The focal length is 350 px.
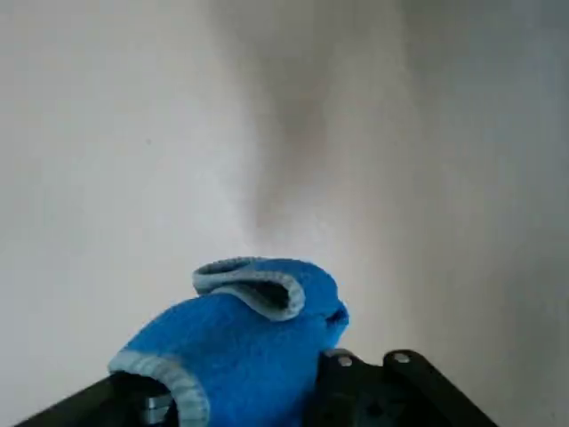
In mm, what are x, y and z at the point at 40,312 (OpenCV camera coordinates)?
(-240, 92, 334)

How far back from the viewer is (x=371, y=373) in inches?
4.26

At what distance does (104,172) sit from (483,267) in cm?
34.4

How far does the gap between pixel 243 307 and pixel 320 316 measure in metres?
0.03

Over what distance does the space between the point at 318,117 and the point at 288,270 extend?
17.7cm

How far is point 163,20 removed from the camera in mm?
242

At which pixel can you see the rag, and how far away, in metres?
(232, 342), 0.095 metres

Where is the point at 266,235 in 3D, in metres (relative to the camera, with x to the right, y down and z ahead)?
(-0.017, 0.015, 0.304)

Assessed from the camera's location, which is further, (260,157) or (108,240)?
(108,240)

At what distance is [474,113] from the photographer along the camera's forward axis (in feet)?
0.88

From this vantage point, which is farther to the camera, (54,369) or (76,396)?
(54,369)

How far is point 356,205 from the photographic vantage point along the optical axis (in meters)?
0.29

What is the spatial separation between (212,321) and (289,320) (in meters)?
0.03

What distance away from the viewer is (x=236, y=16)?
9.52 inches

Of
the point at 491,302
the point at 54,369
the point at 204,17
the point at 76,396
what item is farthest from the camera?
the point at 54,369

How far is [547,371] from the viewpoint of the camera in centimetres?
36.4

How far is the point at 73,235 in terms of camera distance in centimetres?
30.4

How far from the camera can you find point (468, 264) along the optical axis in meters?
0.32
